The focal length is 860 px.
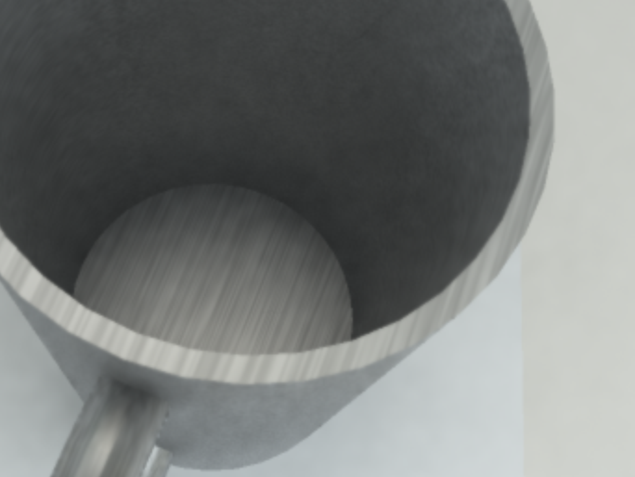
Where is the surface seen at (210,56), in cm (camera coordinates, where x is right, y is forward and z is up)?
(-1.9, 15.8, 3.3)

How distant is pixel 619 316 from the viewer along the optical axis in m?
0.223

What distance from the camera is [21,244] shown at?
5.18 inches

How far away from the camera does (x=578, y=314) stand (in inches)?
8.71

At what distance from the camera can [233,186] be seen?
214 millimetres

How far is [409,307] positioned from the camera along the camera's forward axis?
0.140m

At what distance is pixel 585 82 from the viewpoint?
245mm

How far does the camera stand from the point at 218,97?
17.3cm

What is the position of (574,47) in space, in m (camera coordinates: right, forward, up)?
(0.071, 0.248, 0.053)

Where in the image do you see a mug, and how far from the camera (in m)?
(225, 160), 0.201 m

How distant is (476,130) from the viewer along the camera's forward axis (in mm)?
123
